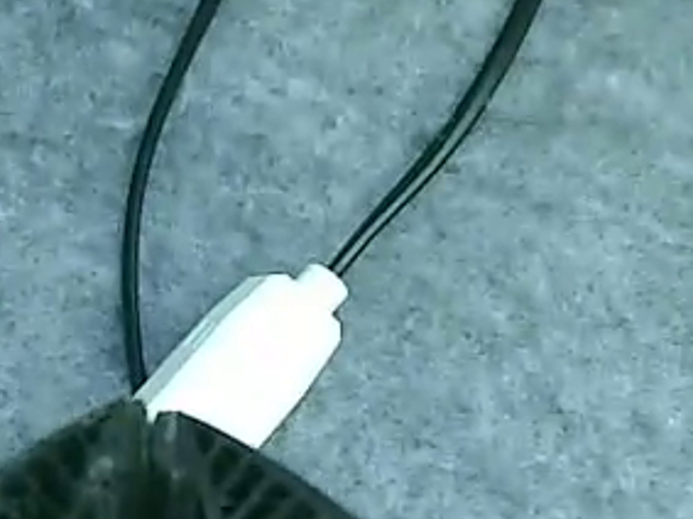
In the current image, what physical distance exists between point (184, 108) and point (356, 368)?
0.217 ft

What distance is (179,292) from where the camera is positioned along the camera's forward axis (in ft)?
0.761

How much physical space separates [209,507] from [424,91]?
14.6 cm

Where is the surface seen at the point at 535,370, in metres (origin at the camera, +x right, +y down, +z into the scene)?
(0.040, 0.024, 0.241)

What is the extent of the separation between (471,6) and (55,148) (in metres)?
0.094

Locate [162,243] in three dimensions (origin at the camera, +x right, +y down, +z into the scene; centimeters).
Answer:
(-3.9, -0.3, 23.1)

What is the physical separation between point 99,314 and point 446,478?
82 mm

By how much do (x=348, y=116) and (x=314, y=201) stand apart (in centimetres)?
2.0

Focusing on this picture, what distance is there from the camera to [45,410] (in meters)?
0.229

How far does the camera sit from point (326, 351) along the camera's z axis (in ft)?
0.696

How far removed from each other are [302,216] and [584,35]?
72mm

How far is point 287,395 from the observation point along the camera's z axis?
20.7 centimetres

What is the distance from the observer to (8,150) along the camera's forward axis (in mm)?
228

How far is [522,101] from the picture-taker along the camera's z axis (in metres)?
0.240

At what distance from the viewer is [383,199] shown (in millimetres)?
237

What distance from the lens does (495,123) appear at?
24.0cm

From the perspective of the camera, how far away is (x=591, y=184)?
24.2cm

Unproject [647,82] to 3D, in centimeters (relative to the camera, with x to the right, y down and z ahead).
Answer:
(6.4, -3.8, 24.3)
